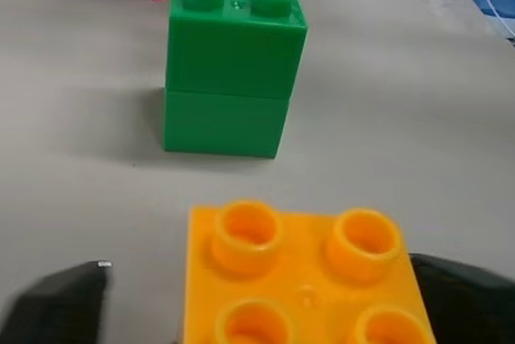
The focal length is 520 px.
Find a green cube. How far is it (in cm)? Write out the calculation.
Pixel: (239, 25)
Opposite edges: (170, 18), (307, 28)
Apparent size = √((307 - 170)² + (28 - 18)²) = 137 px
Real size ≈ 3.0 cm
Distance = focal length · real size / apparent size = 520 · 3.0 / 137 = 11.4 cm
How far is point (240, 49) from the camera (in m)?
0.116
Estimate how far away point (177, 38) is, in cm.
11.4
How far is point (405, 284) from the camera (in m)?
0.078
